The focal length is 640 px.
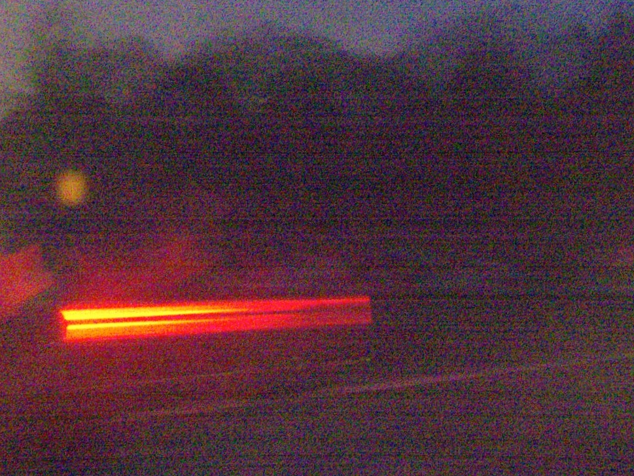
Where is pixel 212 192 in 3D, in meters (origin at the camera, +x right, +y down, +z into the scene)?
(-3.83, -1.62, 23.97)

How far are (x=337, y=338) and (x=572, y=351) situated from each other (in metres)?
5.73

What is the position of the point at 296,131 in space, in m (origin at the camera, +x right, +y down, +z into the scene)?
(-0.85, -4.18, 26.31)

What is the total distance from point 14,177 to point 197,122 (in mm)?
10071

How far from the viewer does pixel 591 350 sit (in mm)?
8204

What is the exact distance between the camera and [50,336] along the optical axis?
316 cm

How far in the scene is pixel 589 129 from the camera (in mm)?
29868

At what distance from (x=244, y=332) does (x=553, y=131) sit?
1099 inches

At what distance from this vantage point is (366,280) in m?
4.03

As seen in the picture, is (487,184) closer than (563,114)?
Yes

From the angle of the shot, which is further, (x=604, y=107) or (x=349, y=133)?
(x=604, y=107)

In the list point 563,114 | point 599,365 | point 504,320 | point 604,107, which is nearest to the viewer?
point 599,365

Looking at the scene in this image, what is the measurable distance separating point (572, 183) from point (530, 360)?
19.1 meters

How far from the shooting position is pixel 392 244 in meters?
21.9

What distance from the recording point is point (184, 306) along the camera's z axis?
3464 millimetres

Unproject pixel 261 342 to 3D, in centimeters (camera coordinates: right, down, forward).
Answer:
(-31, 57, 368)

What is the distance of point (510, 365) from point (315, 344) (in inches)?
180

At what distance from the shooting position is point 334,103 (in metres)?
27.2

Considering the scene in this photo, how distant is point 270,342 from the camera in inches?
143

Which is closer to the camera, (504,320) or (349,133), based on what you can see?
(504,320)

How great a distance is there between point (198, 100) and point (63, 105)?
1348 cm

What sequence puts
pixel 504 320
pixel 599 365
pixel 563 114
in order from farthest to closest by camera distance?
1. pixel 563 114
2. pixel 504 320
3. pixel 599 365

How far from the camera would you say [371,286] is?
13.5 feet
